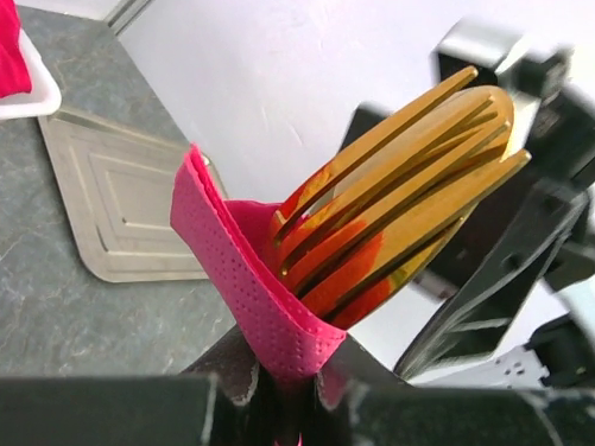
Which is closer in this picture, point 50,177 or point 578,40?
point 50,177

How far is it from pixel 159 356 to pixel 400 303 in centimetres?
50.3

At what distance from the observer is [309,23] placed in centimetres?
78.9

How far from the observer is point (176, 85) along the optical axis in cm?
87.6

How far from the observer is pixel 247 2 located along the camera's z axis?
808 mm

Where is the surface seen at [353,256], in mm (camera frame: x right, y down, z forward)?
(12, 7, 99)

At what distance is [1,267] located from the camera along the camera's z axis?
0.434 meters

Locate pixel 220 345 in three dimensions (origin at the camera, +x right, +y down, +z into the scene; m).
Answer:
(-0.016, 0.025, 0.094)

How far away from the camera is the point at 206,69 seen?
33.69 inches

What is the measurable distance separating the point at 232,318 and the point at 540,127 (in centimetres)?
50.9

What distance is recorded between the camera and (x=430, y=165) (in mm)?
100

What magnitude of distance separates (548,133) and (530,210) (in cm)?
8.7

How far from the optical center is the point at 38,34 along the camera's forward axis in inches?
26.24

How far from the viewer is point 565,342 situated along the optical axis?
519 millimetres

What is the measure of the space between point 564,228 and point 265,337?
0.211 m

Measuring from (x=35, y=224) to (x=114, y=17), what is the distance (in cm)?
53.4

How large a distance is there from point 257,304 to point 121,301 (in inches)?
19.47

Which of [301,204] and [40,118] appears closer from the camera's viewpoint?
[301,204]

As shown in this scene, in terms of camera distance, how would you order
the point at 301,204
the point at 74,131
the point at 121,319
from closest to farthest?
1. the point at 301,204
2. the point at 121,319
3. the point at 74,131

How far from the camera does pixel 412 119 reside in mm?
105

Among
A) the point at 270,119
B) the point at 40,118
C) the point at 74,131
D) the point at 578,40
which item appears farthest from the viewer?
the point at 270,119

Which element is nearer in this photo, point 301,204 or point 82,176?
point 301,204

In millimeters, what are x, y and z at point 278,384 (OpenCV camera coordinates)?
(-3, 26, 74)
